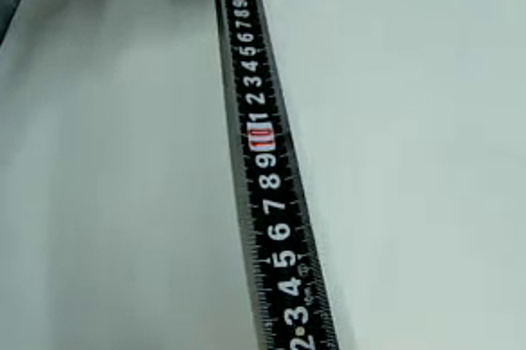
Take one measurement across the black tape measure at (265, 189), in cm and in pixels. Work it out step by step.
Actual size ~ 2.1 cm
Endpoints: (239, 196), (299, 182)
Size in pixels = sqrt((299 - 239)**2 + (196 - 182)**2) = 62 px
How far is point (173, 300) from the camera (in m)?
0.140
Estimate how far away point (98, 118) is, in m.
0.175
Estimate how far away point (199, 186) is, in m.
0.157
